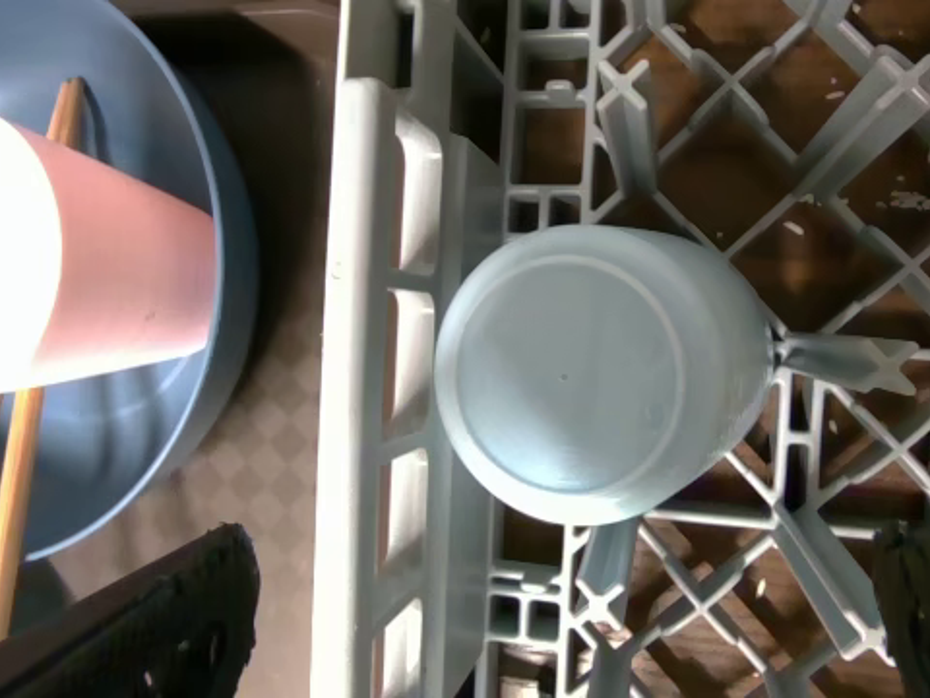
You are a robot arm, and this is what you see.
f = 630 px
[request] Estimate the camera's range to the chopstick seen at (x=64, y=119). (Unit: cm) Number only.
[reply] 24.2
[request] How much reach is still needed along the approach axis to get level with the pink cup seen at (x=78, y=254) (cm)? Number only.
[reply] 8.1
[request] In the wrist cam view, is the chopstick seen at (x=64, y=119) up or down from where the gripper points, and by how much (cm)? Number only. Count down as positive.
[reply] -5.1
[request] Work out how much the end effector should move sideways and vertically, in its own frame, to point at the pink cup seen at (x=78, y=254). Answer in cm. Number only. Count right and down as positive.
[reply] (-12.1, -2.6)
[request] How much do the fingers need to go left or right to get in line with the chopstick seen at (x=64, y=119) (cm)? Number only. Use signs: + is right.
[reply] -19.1
